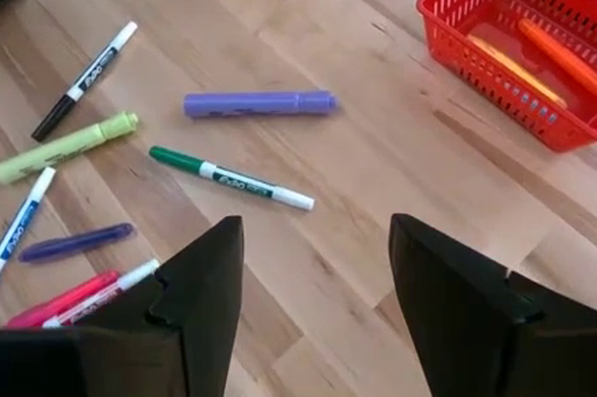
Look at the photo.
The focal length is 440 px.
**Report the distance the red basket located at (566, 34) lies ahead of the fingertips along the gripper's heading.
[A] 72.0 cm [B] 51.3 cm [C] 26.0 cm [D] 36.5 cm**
C

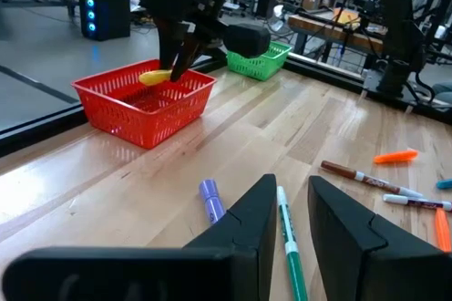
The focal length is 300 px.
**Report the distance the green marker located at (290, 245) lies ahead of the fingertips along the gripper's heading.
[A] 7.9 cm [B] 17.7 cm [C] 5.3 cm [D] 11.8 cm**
D

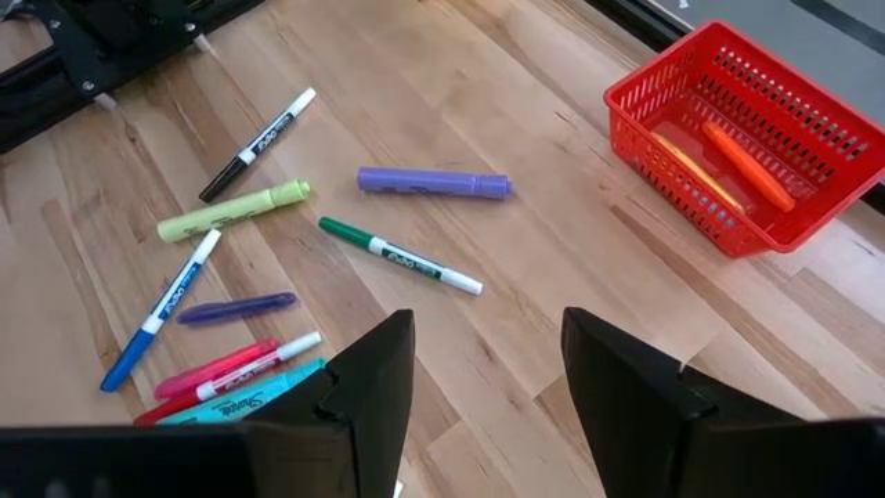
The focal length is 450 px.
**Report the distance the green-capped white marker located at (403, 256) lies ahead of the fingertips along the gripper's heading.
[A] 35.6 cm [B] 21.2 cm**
B

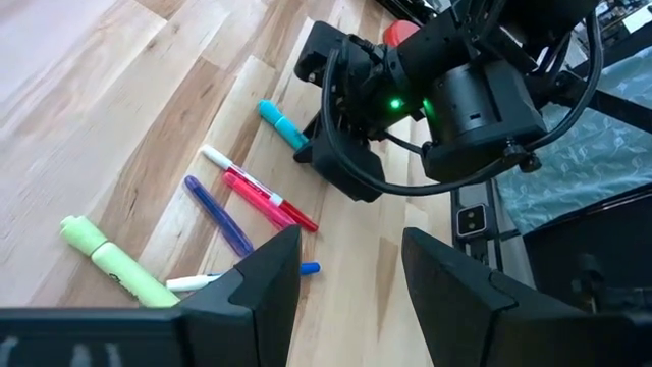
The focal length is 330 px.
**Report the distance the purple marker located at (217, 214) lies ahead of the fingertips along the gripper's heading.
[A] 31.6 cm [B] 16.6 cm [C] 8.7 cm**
B

